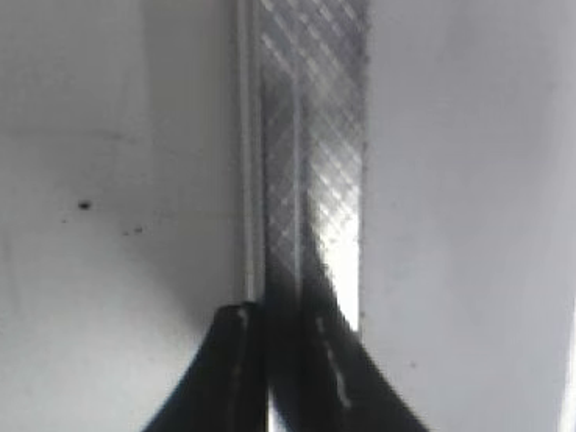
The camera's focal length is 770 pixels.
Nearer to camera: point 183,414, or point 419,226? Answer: point 183,414
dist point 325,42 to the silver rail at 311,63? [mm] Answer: 3
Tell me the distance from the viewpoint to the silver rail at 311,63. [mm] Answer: 101
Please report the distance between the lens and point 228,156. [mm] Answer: 108
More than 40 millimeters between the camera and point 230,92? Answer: Yep.
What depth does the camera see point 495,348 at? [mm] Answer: 131
